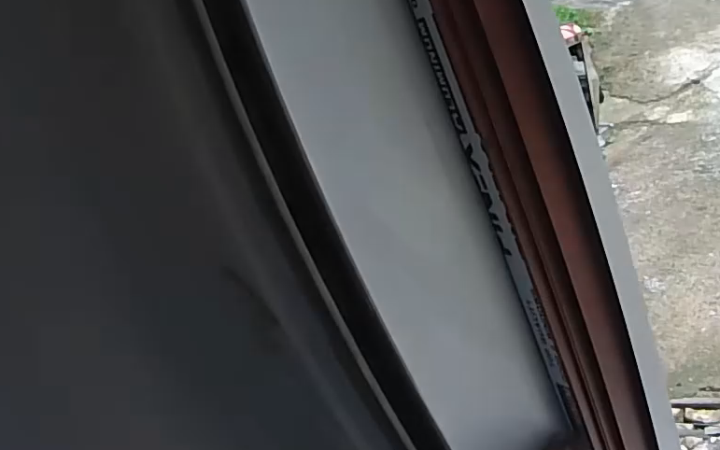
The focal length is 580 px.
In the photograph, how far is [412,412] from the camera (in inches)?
16.60

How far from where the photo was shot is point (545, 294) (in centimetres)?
45.4

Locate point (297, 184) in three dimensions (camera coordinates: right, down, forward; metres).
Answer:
(-0.041, -0.025, 0.372)

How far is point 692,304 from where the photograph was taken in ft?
7.950

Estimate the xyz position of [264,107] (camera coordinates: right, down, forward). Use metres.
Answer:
(-0.061, -0.072, 0.357)

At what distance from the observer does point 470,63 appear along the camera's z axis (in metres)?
0.401

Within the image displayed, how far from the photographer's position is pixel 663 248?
114.03 inches

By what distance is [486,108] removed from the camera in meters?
0.411

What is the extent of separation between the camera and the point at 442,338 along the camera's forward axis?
1.548 feet

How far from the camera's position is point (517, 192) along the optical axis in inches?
16.92

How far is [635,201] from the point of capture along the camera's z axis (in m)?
3.486

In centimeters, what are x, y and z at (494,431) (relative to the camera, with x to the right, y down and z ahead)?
(11.6, 19.6, 50.3)
